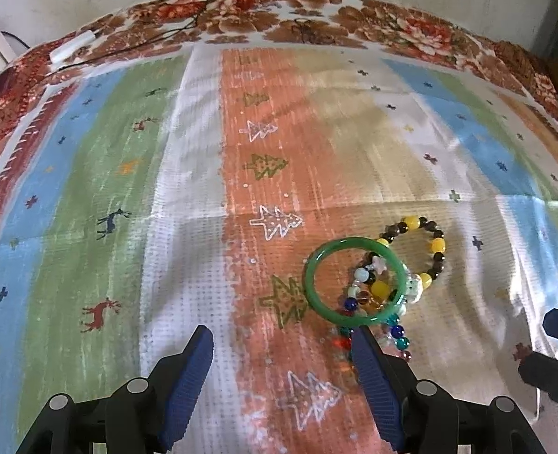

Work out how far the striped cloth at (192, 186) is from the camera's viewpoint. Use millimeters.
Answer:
251 millimetres
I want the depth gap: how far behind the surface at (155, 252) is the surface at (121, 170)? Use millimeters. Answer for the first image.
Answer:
56 millimetres
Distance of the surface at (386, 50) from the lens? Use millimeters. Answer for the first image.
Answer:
542 millimetres
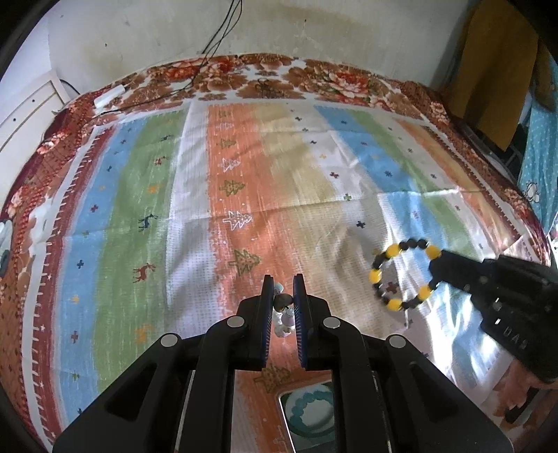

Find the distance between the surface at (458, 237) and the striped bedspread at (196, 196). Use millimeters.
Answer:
531 millimetres
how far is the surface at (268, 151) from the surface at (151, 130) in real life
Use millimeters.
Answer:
316 millimetres
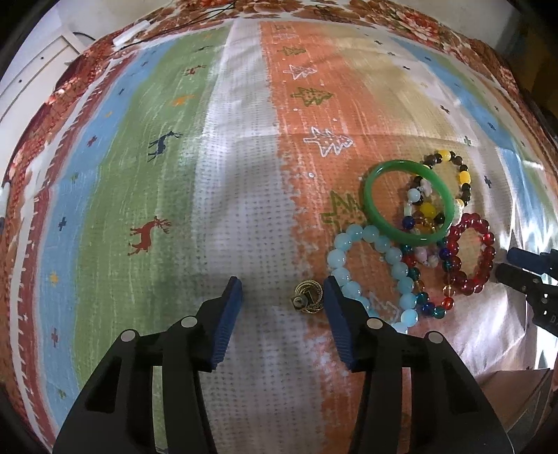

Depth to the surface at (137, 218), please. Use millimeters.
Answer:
131 millimetres
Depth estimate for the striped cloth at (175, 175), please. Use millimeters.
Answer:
144 millimetres
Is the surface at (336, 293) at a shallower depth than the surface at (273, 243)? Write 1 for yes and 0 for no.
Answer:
1
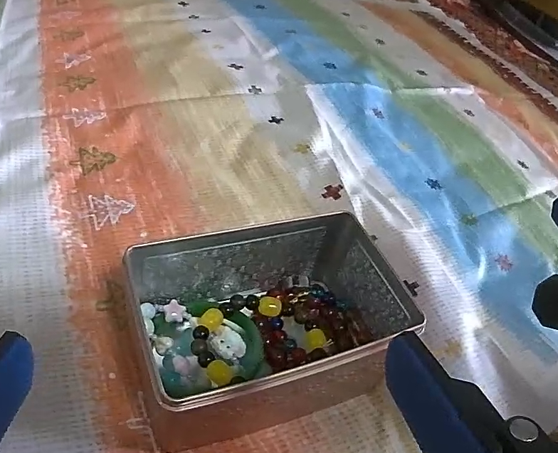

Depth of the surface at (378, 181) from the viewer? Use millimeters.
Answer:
419 millimetres
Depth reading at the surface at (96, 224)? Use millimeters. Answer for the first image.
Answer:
219 millimetres
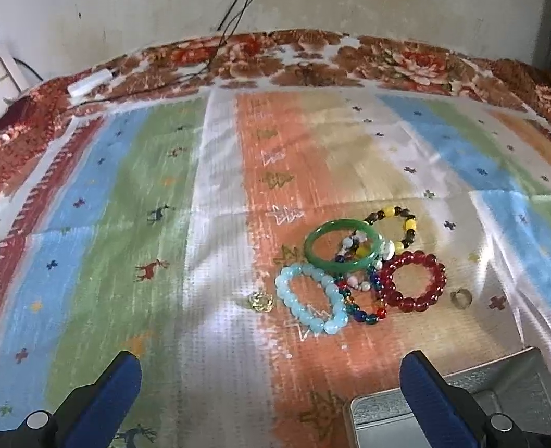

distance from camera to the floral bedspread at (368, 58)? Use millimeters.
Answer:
830 millimetres
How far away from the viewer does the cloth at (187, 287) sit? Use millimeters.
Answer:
274 millimetres
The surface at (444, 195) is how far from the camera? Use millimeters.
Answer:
381 millimetres
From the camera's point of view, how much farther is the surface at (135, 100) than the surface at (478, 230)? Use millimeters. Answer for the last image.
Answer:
352 millimetres
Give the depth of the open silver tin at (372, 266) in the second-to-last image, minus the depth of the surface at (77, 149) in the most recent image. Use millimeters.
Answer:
-261 millimetres
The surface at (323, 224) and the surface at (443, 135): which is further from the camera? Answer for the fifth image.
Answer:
The surface at (443, 135)
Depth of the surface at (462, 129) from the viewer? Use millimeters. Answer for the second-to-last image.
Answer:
546 millimetres
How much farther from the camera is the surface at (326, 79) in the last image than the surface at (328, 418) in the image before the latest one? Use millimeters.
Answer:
503 millimetres
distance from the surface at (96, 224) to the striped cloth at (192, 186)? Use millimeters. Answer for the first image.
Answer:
96 millimetres
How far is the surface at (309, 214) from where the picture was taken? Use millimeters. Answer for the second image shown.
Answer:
330 millimetres
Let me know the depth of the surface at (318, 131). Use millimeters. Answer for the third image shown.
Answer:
165 millimetres
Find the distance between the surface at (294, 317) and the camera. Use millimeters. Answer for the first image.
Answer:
185 millimetres
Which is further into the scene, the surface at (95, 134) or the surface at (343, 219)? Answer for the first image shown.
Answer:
The surface at (95, 134)
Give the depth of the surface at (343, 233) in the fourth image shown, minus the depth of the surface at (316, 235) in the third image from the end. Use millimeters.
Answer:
143 millimetres
